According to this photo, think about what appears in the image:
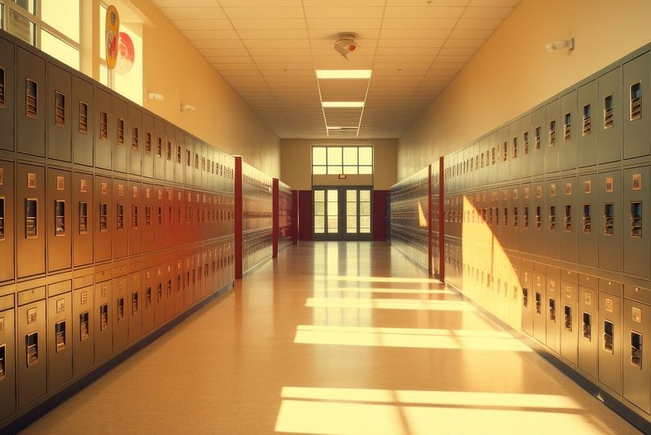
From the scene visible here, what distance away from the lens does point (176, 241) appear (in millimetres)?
7360

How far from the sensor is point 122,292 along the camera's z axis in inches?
214

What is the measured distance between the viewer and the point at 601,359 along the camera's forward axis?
13.7 feet

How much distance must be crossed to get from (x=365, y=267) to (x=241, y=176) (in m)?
4.45

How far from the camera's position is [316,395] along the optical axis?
4.37 m

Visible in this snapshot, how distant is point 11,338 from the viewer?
3.54 meters

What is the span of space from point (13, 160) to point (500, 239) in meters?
5.45

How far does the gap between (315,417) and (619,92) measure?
306cm

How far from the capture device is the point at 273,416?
154 inches

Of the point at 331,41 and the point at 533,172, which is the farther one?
the point at 331,41

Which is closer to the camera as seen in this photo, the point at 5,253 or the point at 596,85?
the point at 5,253

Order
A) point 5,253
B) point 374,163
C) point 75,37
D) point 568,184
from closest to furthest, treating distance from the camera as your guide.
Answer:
point 5,253, point 568,184, point 75,37, point 374,163

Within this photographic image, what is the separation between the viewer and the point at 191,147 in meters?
8.07

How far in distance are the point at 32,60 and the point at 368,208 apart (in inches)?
939

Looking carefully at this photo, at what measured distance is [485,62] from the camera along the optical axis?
1068cm

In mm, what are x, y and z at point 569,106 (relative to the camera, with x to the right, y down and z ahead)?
(2076, -943, 4823)

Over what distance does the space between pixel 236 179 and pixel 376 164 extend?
49.8ft

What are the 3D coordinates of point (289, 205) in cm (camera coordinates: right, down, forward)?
(-149, -48, 2375)

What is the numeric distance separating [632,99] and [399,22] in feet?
21.1

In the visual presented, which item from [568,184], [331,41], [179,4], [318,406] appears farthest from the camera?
[331,41]

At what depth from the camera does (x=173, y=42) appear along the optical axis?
32.4 ft

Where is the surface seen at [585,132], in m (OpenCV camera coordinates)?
(2.07, -0.68, 4.52)

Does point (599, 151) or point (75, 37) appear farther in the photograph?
point (75, 37)
